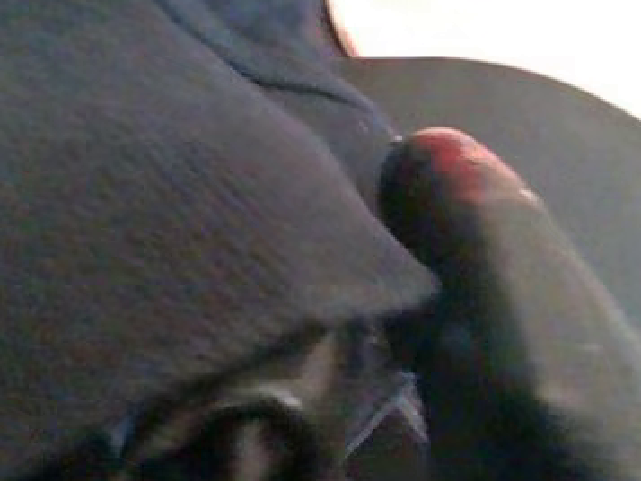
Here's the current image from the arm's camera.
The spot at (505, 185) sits 3 inches from the camera.
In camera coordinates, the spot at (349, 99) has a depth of 4 inches.
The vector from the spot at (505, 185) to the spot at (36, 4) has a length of 2 inches.
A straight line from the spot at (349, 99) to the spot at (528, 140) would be 10 inches long.
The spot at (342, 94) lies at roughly 4 inches from the camera.
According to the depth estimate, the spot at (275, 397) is 2 inches from the camera.
